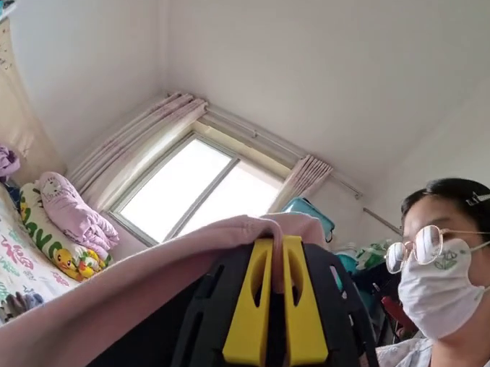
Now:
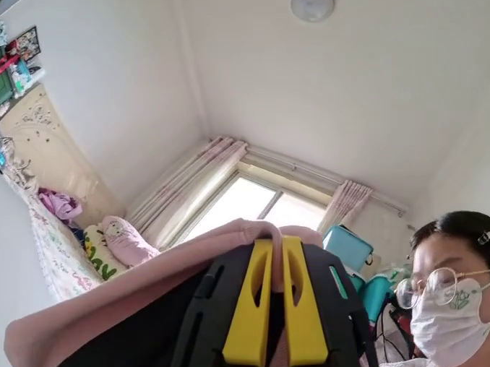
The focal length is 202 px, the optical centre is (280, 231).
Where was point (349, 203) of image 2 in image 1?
[309, 178]
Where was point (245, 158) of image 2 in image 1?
[203, 118]
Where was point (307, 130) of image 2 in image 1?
[276, 97]
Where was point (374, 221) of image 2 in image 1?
[331, 200]
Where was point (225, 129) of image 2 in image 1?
[186, 85]
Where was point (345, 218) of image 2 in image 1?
[304, 193]
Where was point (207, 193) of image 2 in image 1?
[157, 152]
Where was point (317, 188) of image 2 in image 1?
[277, 159]
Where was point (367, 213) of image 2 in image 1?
[325, 191]
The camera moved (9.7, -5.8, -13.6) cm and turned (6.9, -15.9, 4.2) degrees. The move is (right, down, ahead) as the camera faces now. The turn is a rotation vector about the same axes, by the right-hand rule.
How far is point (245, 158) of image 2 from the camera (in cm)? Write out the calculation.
In image 1: (203, 118)
Lens distortion: too large to triangulate
Estimated depth ≈ 270.6 cm
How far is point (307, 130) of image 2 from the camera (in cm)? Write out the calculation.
In image 1: (276, 97)
Lens distortion: too large to triangulate
Estimated depth ≈ 215.5 cm
